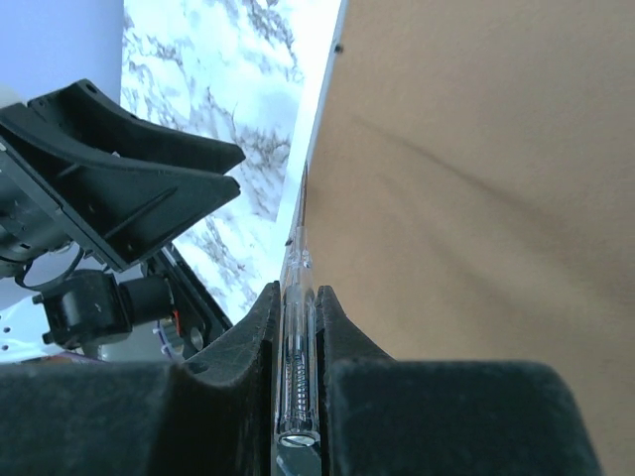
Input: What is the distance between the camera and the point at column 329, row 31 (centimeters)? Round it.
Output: 27 cm.
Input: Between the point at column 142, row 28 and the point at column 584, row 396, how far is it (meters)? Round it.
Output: 0.58 m.
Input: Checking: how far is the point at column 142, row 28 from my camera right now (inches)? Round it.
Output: 19 in.
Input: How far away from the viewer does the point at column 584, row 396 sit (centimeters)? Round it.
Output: 18 cm.
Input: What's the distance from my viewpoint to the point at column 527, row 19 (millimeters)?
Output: 164 mm.
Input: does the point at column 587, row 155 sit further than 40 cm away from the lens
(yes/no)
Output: No.
